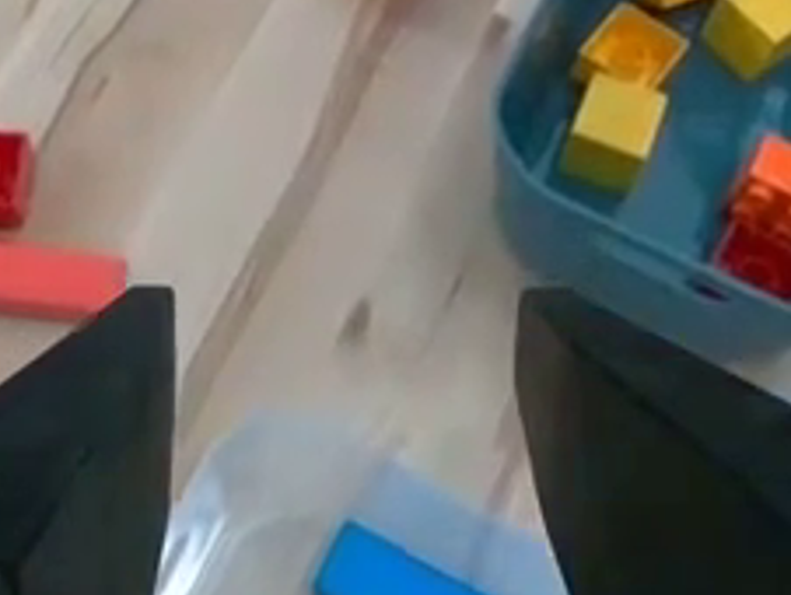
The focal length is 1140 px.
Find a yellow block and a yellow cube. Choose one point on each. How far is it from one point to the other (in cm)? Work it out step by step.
Yellow block: at (624, 106), depth: about 42.8 cm
Yellow cube: at (764, 19), depth: about 44.7 cm
Difference across the image: about 7.1 cm
Depth difference = 44.7 - 42.8 = 1.9 cm
Straight-line distance = sqrt(difference across the image^2 + depth difference^2) = sqrt(7.1^2 + 1.9^2) = 7.3 cm
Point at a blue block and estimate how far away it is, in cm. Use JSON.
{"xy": [383, 589], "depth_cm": 36.1}
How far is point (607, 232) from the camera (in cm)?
36.2
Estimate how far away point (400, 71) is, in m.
0.477
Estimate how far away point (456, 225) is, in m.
0.442
